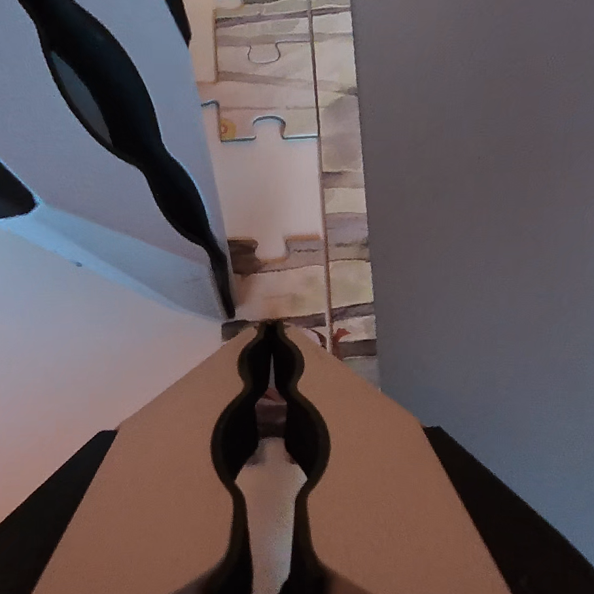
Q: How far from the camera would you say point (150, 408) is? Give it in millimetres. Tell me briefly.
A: The range from the camera to point (150, 408) is 98 mm.
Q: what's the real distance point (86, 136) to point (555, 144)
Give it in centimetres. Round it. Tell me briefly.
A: A string stretched from point (86, 136) to point (555, 144) would measure 14 cm.
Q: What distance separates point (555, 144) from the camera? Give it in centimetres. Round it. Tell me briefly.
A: Point (555, 144) lies at roughly 18 cm from the camera.
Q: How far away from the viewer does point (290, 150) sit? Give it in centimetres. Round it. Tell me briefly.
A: Point (290, 150) has a depth from the camera of 17 cm.
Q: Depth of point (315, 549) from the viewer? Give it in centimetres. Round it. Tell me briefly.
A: Point (315, 549) has a depth from the camera of 7 cm.
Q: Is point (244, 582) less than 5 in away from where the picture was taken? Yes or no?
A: yes
